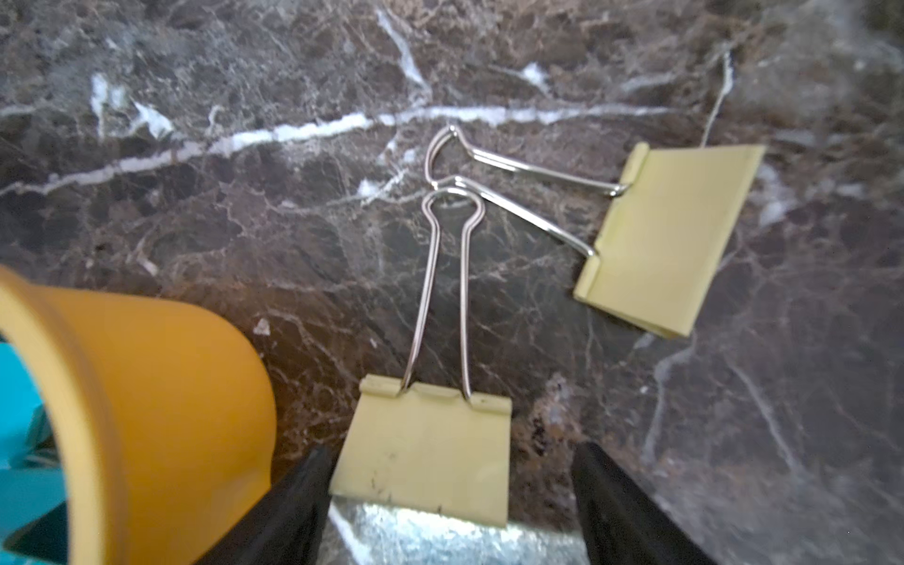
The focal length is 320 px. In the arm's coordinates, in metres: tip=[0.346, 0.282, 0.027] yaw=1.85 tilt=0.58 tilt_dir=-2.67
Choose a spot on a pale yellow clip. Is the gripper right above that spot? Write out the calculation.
Pale yellow clip: at (425, 440)
Going straight down, the gripper lands at: (450, 464)
Error right in the image ~ -0.008 m
Error up in the image ~ 0.006 m
Image right, in the arm's axes = (cos(yaw), sin(yaw)) = (cos(1.85), sin(1.85)) = (-0.276, 0.961)
Image up, in the arm's axes = (-sin(yaw), cos(yaw)) = (-0.961, -0.276)
Move = error right * image right + error up * image up = -0.008 * (-0.276, 0.961) + 0.006 * (-0.961, -0.276) = (-0.004, -0.009) m
Goal = tip + move = (0.346, 0.282) + (-0.004, -0.009) = (0.342, 0.273) m
Distance to move = sqrt((-0.004)**2 + (-0.009)**2) = 0.010 m
Lined up (within 0.02 m)? 0.010 < 0.02, so yes
